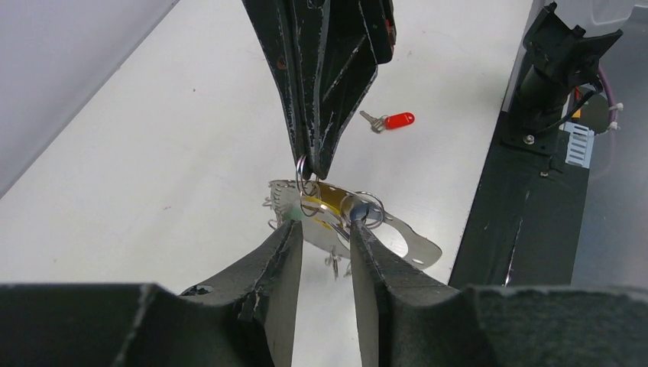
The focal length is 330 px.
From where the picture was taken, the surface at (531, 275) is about 40 centimetres away.
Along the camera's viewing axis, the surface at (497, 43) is 56 centimetres out.
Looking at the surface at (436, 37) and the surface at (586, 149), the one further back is the surface at (436, 37).
